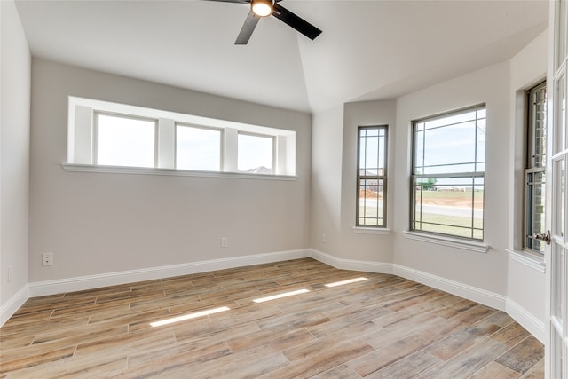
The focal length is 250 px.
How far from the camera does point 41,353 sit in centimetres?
175

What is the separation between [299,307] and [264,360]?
84 cm

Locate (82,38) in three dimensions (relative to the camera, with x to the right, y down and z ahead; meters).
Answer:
(-2.01, -1.51, 2.53)

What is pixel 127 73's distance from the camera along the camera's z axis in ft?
9.82

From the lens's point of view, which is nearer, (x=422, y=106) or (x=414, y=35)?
(x=414, y=35)

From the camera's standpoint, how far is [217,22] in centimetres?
264

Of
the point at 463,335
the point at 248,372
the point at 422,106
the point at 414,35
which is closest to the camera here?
the point at 248,372

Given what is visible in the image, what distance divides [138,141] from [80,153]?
648 mm

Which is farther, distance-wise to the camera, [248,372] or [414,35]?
[414,35]

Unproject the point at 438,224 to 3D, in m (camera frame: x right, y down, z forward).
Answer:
(1.91, 0.43, 3.13)

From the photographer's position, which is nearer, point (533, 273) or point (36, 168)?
point (533, 273)

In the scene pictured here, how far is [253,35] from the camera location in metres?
2.88

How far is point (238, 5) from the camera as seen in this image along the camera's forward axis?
98.7 inches

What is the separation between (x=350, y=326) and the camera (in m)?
2.16

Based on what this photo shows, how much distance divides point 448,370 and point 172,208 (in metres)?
3.17

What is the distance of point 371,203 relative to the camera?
3.74m

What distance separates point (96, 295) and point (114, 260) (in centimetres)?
41

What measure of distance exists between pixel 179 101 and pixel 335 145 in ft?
7.49

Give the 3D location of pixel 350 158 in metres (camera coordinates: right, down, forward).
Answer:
(0.98, -0.46, 3.75)

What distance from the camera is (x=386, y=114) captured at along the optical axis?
357 centimetres

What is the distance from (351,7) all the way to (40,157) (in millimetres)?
3512

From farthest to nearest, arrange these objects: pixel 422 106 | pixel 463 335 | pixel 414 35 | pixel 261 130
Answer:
pixel 261 130 > pixel 422 106 > pixel 414 35 > pixel 463 335

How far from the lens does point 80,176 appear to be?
111 inches
